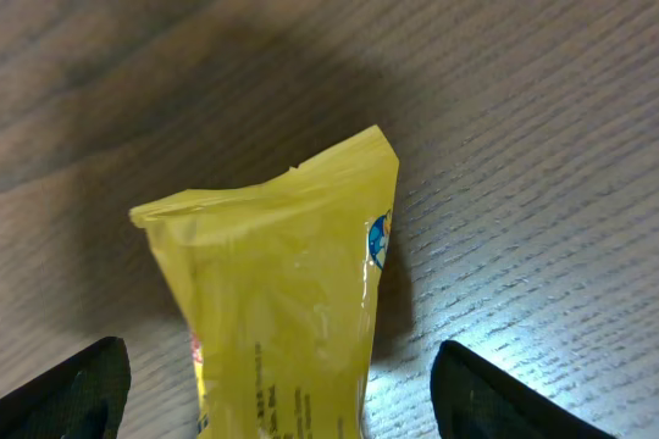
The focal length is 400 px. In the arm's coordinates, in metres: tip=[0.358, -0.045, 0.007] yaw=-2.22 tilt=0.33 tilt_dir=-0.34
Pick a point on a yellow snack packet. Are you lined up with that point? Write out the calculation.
Yellow snack packet: at (270, 248)
Where the gripper would land: (274, 360)
Gap right in the image ~ 0.000 m
Gap up in the image ~ 0.029 m
Image right, in the arm's axes = (cos(yaw), sin(yaw)) = (cos(-2.22), sin(-2.22)) = (-0.605, -0.797)
Image up, in the arm's axes = (-sin(yaw), cos(yaw)) = (0.797, -0.605)
Move = gap right * image right + gap up * image up = 0.000 * (-0.605, -0.797) + 0.029 * (0.797, -0.605) = (0.023, -0.018) m
New position = tip + move = (0.358, -0.045) + (0.023, -0.018) = (0.381, -0.063) m
Distance to move = sqrt(0.023**2 + (-0.018)**2) = 0.029 m
Lined up (within 0.02 m)? 0.029 >= 0.02, so no
